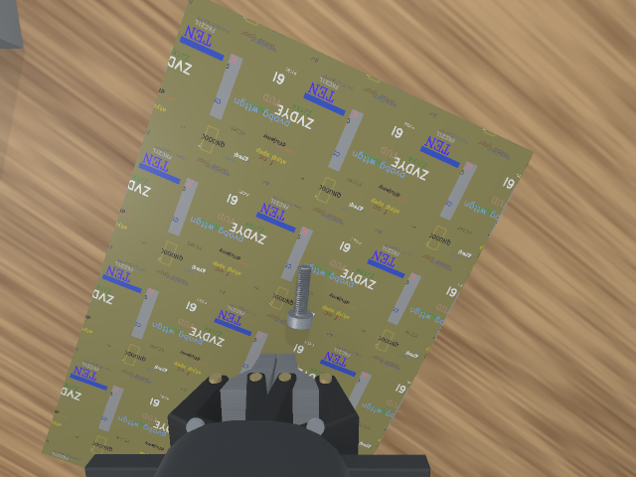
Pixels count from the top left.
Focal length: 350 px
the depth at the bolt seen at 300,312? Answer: Around 15.6 centimeters
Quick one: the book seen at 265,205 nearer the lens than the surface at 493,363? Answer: Yep
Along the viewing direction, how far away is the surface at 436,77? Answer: Around 16.5 centimeters
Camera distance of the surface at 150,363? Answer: Around 16.9 centimeters
